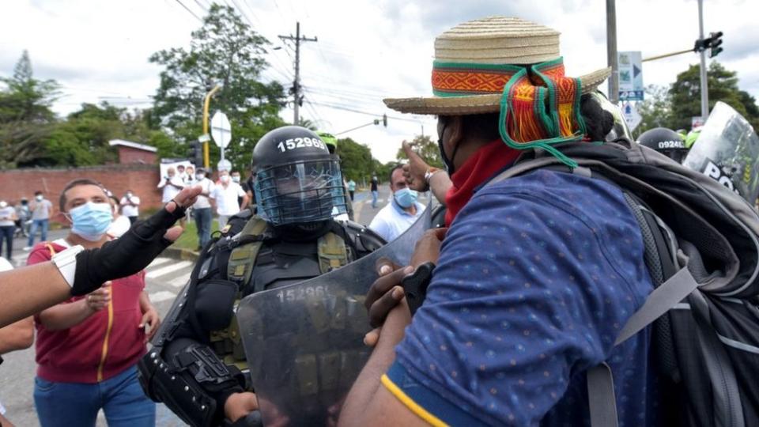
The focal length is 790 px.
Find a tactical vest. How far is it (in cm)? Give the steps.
Pixel: (247, 285)
Edges: (209, 338), (328, 232)
Apparent span = √((328 − 209)² + (338 − 232)²) = 159 px
Real span ≈ 39.7 cm
Distance from the camera = focal length × real span ÷ apparent span = 790 × 39.7 ÷ 159 = 197.3 cm
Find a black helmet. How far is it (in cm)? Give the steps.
Pixel: (296, 177)
Edges: (268, 133), (322, 220)
Apparent span = √((322 − 268)² + (220 − 133)²) = 102 px
Real span ≈ 27.0 cm
Distance from the camera = focal length × real span ÷ apparent span = 790 × 27.0 ÷ 102 = 209.1 cm
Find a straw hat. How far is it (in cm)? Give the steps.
Pixel: (485, 66)
Edges: (385, 100), (557, 40)
Apparent span = √((557 − 385)² + (100 − 40)²) = 182 px
Real span ≈ 28.5 cm
Distance from the camera = focal length × real span ÷ apparent span = 790 × 28.5 ÷ 182 = 123.7 cm
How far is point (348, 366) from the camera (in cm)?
137.1
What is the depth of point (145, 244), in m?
1.545
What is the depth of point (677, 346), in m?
1.135
